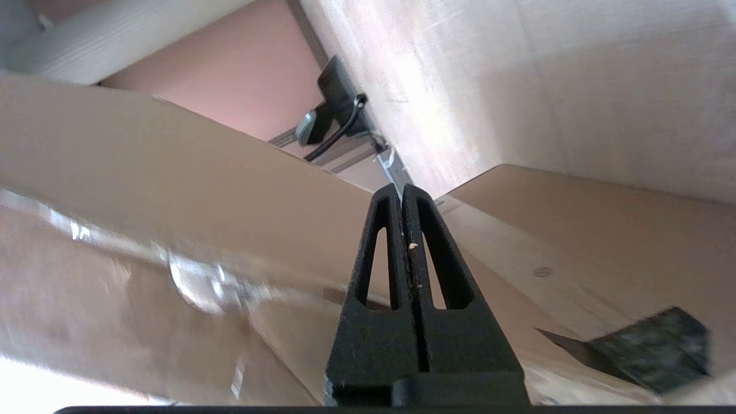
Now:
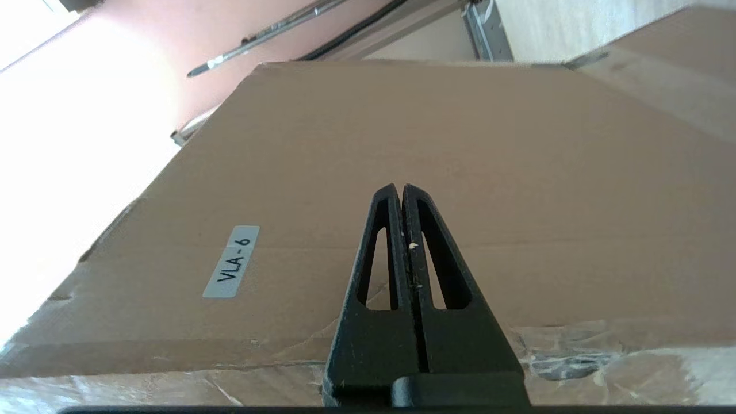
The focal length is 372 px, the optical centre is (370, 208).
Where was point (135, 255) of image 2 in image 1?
out of view
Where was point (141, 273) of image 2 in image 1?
out of view
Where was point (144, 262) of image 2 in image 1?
out of view
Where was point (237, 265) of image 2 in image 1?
out of view
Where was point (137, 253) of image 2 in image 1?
out of view
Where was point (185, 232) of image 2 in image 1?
out of view
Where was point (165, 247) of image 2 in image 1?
out of view
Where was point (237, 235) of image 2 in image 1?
out of view
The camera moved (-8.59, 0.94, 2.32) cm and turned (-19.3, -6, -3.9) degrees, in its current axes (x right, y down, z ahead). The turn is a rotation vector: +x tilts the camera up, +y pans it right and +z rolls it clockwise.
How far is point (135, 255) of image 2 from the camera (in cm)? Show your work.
In image 1: out of view, so can't triangulate
Depth by eye ≈ 15.5 cm
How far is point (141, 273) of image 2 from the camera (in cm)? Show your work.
In image 1: out of view, so can't triangulate
Depth by eye ≈ 14.5 cm
